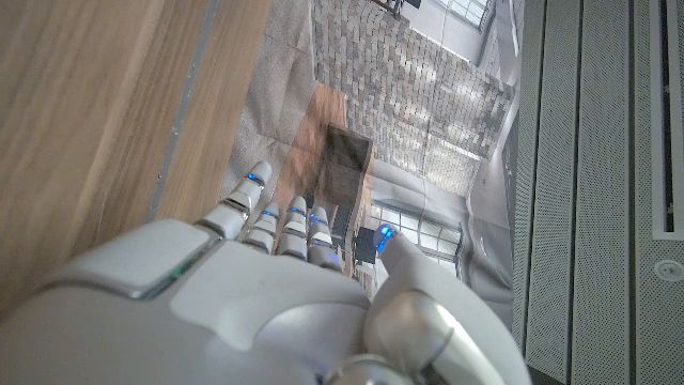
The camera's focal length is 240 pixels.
1. Which object lies further away from the lens, the surface at (x=213, y=92) or the surface at (x=446, y=32)?
[A] the surface at (x=213, y=92) [B] the surface at (x=446, y=32)
[B]
2. What's the depth to the surface at (x=444, y=89)?
[A] 39.2 centimeters [B] 11.9 centimeters [C] 71.3 centimeters [D] 21.6 centimeters
[C]
3. Let me check the distance from the surface at (x=446, y=32) to the surface at (x=591, y=126).
[A] 157.1 centimeters [B] 102.2 centimeters
[B]
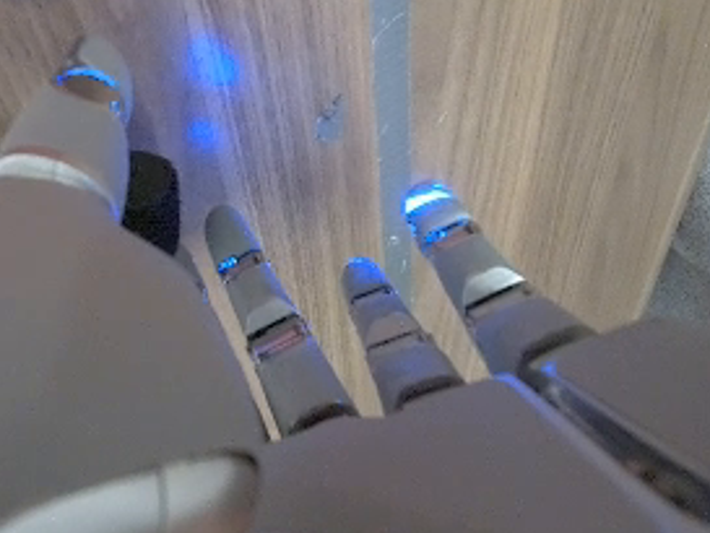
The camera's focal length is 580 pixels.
4. Which object lies further away from the lens, the surface at (x=383, y=74) or the surface at (x=217, y=102)?
[A] the surface at (x=217, y=102) [B] the surface at (x=383, y=74)
[B]
5. What's the depth to the surface at (x=297, y=196)?
[A] 10.9 centimeters [B] 5.1 centimeters [C] 23.7 centimeters
[C]
6. Let me check the distance from the surface at (x=383, y=74) to the surface at (x=297, y=196).
[A] 5.3 centimeters [B] 11.6 centimeters
[A]
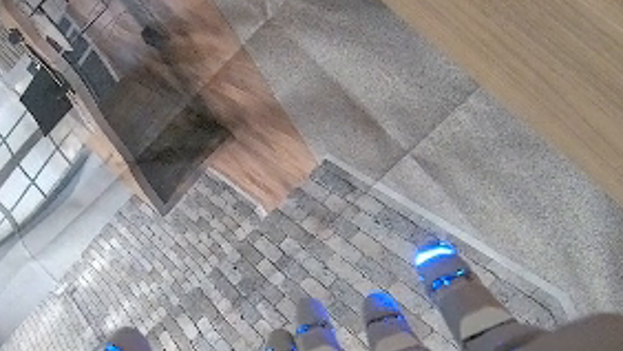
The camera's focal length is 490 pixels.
7. Which object lies further away from the lens, the surface at (x=107, y=113) or the surface at (x=507, y=76)?
[A] the surface at (x=107, y=113) [B] the surface at (x=507, y=76)
[A]
8. What's the depth to the surface at (x=409, y=38)?
[A] 11.8 centimeters [B] 56.9 centimeters [C] 25.9 centimeters
[B]
9. Let me check the distance from the surface at (x=487, y=171) to the surface at (x=144, y=91).
[A] 118.0 centimeters [B] 68.2 centimeters [C] 39.5 centimeters
[C]
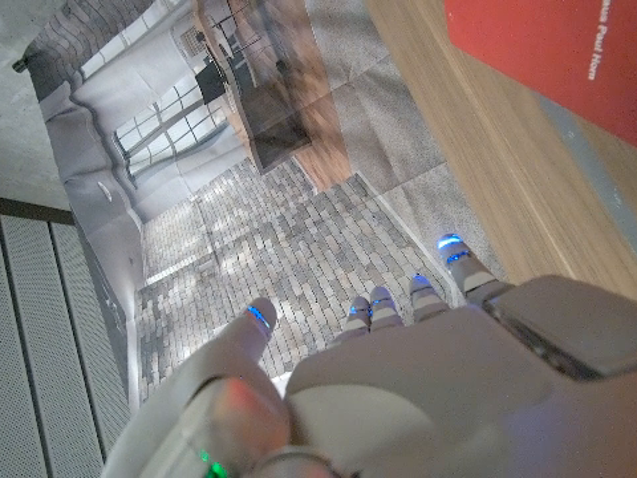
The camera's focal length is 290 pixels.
10. Which object lies further away from the lens, the surface at (x=392, y=90) or the surface at (x=137, y=40)?
[A] the surface at (x=137, y=40) [B] the surface at (x=392, y=90)
[A]
11. What's the depth to the surface at (x=292, y=291)?
[A] 58.2 centimeters [B] 88.5 centimeters [C] 204.5 centimeters [D] 134.5 centimeters
[A]
12. Let me check the distance from the surface at (x=215, y=325) to the surface at (x=600, y=120).
[A] 63.4 centimeters [B] 167.7 centimeters [C] 103.1 centimeters
[A]
